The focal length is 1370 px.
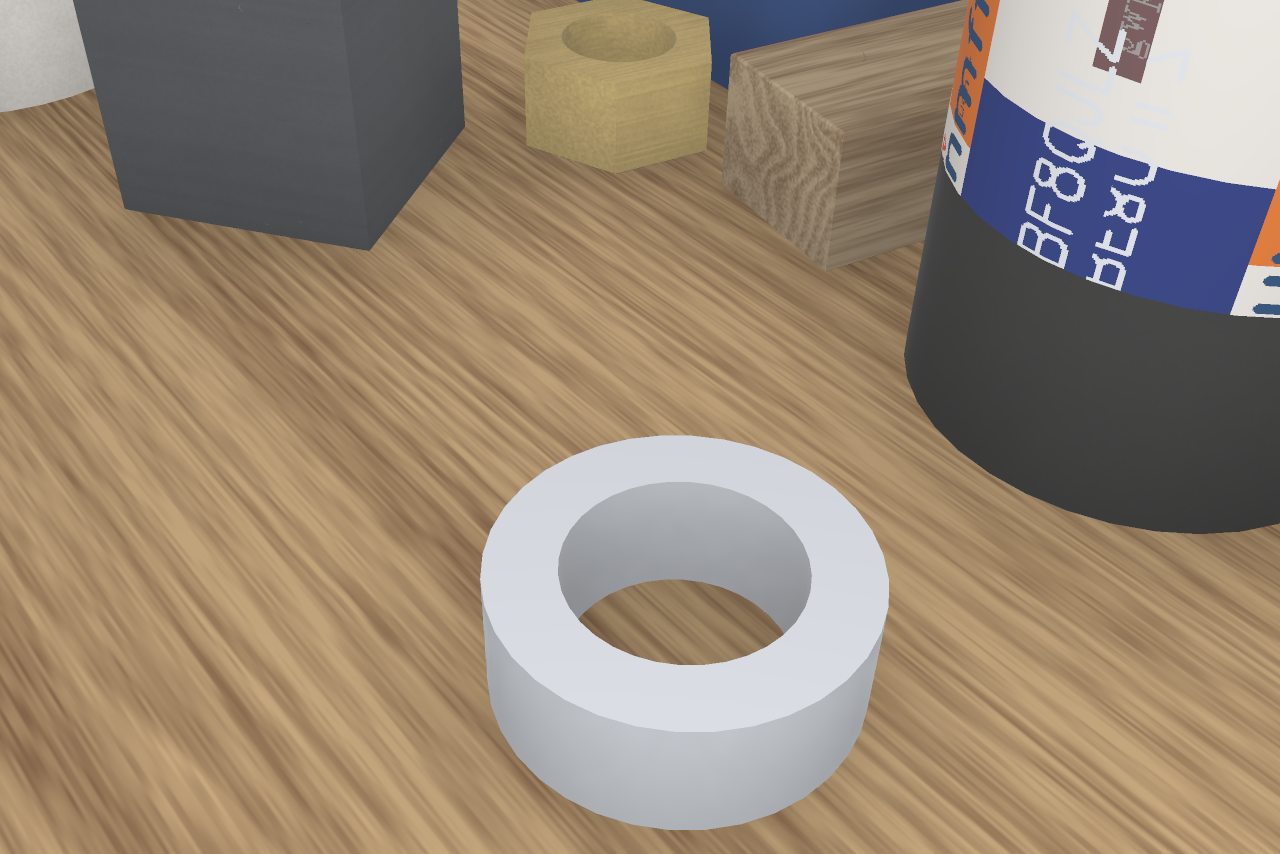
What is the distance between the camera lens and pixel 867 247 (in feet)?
0.858

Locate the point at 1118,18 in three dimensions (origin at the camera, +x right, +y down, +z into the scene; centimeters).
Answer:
(5.8, -5.0, 16.8)

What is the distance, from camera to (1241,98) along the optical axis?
0.165m

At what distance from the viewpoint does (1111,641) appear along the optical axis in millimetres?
191

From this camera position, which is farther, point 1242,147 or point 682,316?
point 682,316

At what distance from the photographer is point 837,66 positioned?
26.2 cm

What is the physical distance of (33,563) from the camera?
197 mm

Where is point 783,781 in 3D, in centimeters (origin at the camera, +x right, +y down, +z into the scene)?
(1.7, 4.2, 16.4)

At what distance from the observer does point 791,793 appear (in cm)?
16.7

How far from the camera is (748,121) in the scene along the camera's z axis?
0.267m

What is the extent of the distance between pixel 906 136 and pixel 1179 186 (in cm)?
8.1

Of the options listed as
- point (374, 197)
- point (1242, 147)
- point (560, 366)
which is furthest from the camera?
point (374, 197)

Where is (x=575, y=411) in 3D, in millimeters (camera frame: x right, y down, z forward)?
(-11, -3, 226)

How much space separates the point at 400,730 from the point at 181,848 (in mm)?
29

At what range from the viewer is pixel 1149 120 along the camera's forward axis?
0.171 m

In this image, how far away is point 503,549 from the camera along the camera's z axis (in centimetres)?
17.5

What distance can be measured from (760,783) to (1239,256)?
0.298 feet

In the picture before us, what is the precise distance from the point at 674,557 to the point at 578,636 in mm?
34

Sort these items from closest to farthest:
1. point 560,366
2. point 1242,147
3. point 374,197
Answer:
point 1242,147, point 560,366, point 374,197

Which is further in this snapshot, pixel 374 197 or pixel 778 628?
pixel 374 197

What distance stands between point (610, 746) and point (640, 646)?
3.1 centimetres

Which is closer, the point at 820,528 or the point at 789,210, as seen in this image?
the point at 820,528
